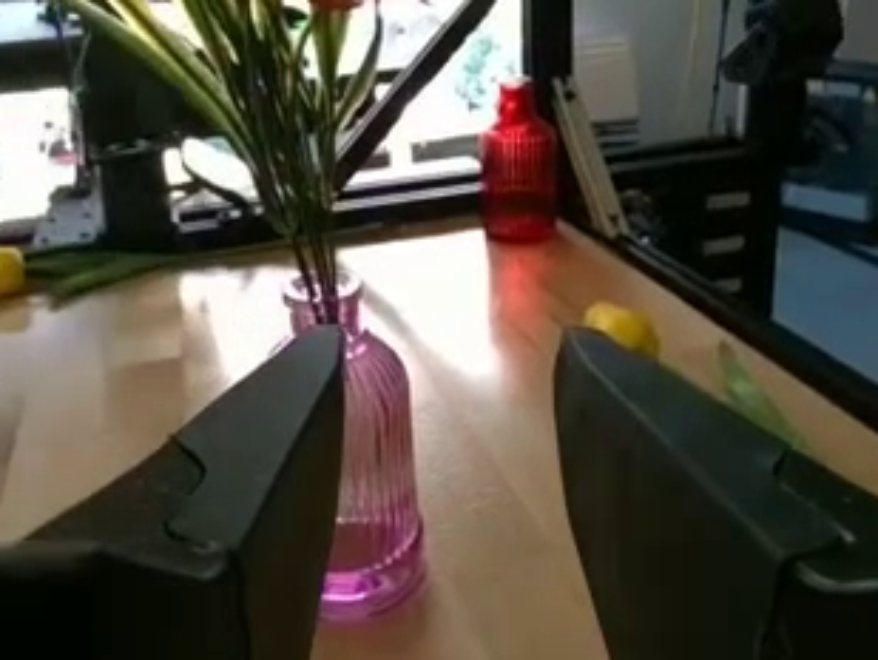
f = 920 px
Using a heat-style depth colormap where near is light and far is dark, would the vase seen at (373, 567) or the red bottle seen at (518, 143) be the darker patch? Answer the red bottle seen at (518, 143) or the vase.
the red bottle
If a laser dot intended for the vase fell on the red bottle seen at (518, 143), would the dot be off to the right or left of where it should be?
right
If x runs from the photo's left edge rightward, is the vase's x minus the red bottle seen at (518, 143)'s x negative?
yes
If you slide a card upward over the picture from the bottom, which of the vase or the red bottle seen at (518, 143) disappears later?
the red bottle
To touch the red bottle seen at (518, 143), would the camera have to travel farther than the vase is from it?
yes
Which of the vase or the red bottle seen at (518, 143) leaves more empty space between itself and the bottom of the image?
the red bottle
